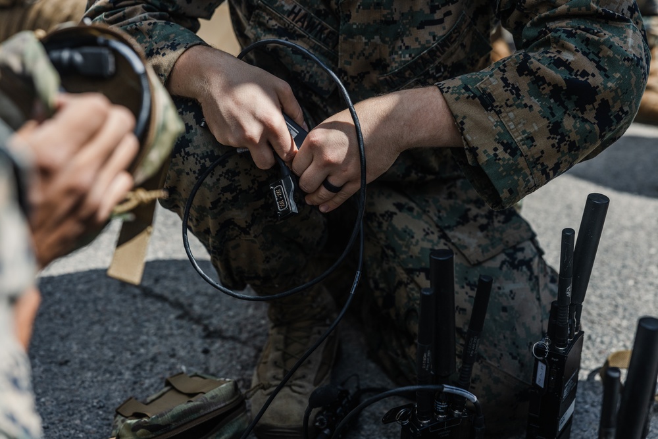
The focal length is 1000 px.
How far from the camera would you say the rolled sleeve cuff seen at column 487, row 141 is in centimeters? Answer in a sentence.
=> In this image, the depth of the rolled sleeve cuff seen at column 487, row 141 is roughly 113.2 centimetres.
How far from the camera would you say the black antenna seen at column 586, row 253 is in centimeters? Answer in a sentence.
=> In this image, the depth of the black antenna seen at column 586, row 253 is roughly 106.7 centimetres.
How far from the camera would you say pixel column 646, row 332 is in centimeters? Answer in a sentence.
=> In this image, the depth of pixel column 646, row 332 is roughly 88.7 centimetres.
How far from the camera would you say pixel column 455, row 16 is in centimeters? Answer in a sentence.
=> In this image, the depth of pixel column 455, row 16 is roughly 125.6 centimetres.
How far from the camera would you say pixel column 545, row 57 is in centimeters? Answer in a sentence.
=> In this image, the depth of pixel column 545, row 57 is roughly 113.6 centimetres.
